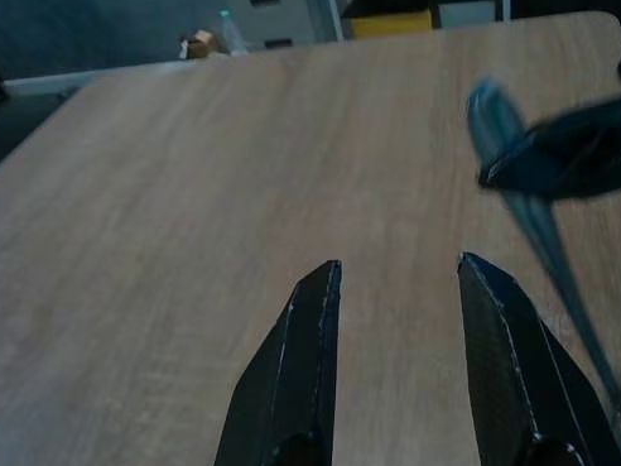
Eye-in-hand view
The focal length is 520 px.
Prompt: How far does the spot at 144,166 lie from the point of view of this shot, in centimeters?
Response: 51.0 centimeters

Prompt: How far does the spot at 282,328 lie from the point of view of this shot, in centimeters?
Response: 8.4 centimeters

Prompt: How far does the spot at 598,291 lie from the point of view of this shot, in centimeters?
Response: 26.8 centimeters

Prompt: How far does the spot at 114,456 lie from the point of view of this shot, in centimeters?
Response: 28.6 centimeters

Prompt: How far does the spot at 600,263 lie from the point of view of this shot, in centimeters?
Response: 28.0 centimeters

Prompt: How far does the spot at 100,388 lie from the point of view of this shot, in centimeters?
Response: 32.2 centimeters

